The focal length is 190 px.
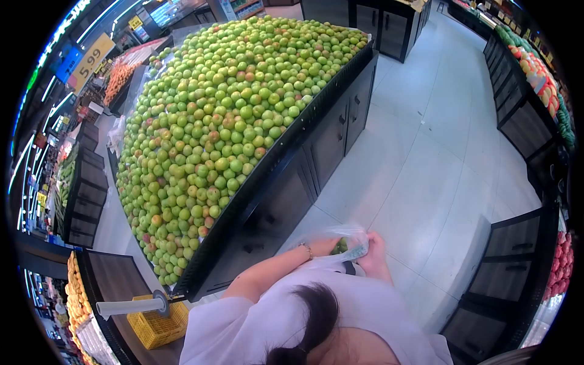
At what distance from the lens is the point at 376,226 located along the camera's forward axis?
4.115 ft

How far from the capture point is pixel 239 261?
0.795 meters

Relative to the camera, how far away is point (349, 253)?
39.1 cm

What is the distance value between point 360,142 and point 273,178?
1.033 meters

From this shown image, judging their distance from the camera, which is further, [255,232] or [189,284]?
[255,232]

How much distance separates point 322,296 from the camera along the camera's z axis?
193mm

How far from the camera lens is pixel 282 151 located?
659 mm

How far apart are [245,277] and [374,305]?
27.2cm

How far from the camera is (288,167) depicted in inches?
29.10

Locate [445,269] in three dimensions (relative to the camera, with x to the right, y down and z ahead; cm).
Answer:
(118.9, 63.6, 102.3)

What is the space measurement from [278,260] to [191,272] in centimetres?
35.8

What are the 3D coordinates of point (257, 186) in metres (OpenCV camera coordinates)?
(-0.134, -0.010, 0.655)

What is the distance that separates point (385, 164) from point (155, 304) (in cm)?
170.7

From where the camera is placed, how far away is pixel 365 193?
1360 mm

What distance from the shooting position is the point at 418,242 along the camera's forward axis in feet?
3.803

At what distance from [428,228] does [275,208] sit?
3.885ft

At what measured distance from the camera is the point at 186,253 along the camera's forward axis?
523mm

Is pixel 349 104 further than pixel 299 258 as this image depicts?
Yes

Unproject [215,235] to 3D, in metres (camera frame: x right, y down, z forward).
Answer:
(-0.268, 0.155, 0.574)

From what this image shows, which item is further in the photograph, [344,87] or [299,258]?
[344,87]

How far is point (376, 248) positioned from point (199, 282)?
2.088 ft

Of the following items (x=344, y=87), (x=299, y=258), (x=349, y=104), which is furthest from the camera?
(x=349, y=104)

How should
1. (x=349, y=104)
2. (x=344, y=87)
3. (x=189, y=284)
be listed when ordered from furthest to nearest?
(x=349, y=104), (x=344, y=87), (x=189, y=284)
